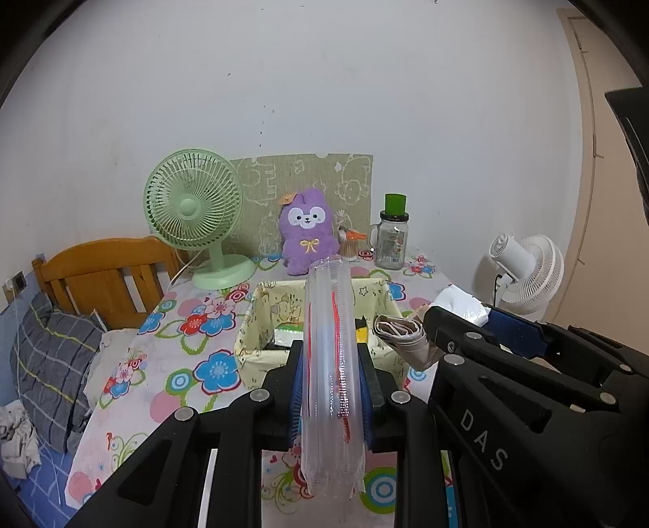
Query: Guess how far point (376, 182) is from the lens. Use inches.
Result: approximately 25.6 inches
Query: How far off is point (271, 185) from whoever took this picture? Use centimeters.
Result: approximately 62.3 centimeters
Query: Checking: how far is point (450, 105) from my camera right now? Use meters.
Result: approximately 0.533 meters
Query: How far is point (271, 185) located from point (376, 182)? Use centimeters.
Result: approximately 28.9 centimeters
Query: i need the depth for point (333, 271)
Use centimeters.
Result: approximately 11.7 centimeters
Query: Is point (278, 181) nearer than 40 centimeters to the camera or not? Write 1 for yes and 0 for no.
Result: 0
